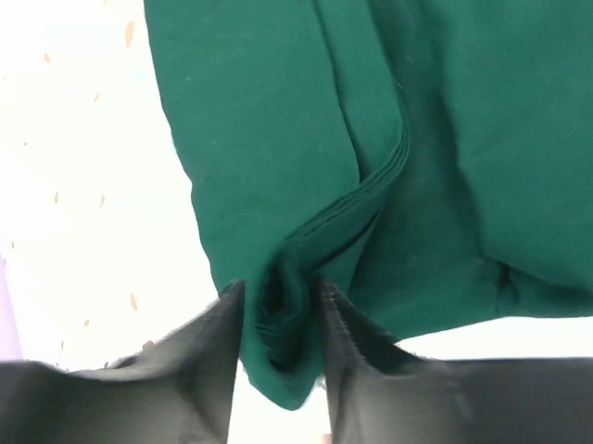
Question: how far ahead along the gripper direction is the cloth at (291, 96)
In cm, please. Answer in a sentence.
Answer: Only counting the approach direction, the cloth at (291, 96) is forward of the fingertip plane by 7.8 centimeters.

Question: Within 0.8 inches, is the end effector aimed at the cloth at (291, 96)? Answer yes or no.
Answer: No.

